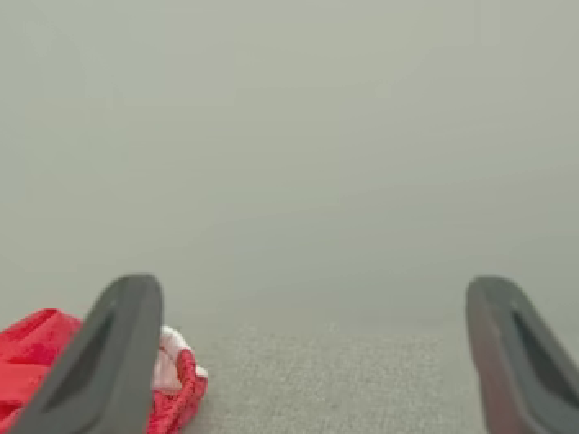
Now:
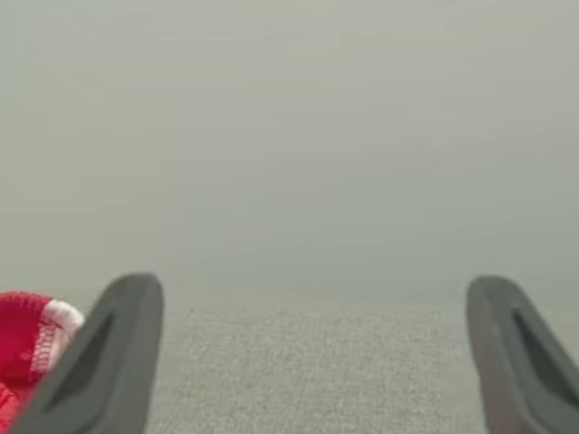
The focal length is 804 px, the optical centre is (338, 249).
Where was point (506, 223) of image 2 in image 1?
[564, 253]
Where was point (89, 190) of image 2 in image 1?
[160, 220]
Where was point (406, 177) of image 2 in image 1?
[466, 208]
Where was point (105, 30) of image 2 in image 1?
[180, 68]
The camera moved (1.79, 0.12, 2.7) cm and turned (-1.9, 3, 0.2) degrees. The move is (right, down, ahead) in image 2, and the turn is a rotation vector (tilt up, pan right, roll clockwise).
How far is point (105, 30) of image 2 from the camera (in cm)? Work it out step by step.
In image 1: (180, 68)
Lens distortion: small
Without the rotation = (180, 68) rotated by (1.9, -3, -0.2) degrees = (134, 38)
Shift in x = 134 − 105 = 29 px
Pixels from centre = 134 − 338 = -204 px
Depth = (focal length × move right − pixels from centre × move ahead) / shift = (804 × 1.79 − (-204) × 2.7) / 29 = (1439.16 − (-550.8)) / 29 = 1989.96 / 29 = 68.6 cm
